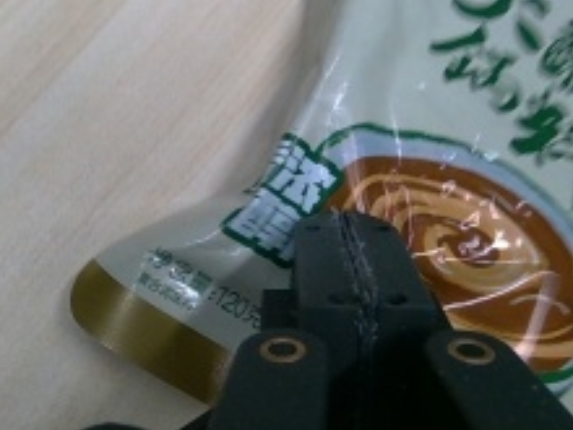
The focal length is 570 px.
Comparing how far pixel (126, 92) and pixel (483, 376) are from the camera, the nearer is pixel (483, 376).
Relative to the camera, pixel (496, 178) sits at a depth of 129 millimetres.
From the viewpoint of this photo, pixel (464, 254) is 124 millimetres away.
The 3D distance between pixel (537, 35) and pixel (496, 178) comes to 40 millimetres.
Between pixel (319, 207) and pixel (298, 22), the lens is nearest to pixel (319, 207).
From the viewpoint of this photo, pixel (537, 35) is 139 millimetres away.
